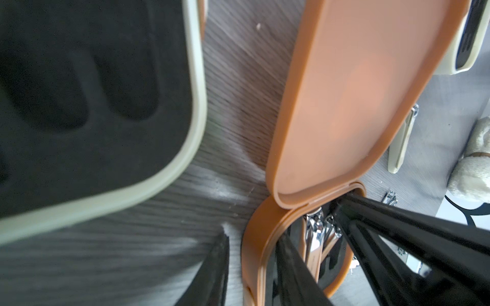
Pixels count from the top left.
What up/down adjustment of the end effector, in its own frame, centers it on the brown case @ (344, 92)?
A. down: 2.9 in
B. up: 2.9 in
B
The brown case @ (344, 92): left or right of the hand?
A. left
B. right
B
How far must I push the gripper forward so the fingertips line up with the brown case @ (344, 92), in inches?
0.5 in
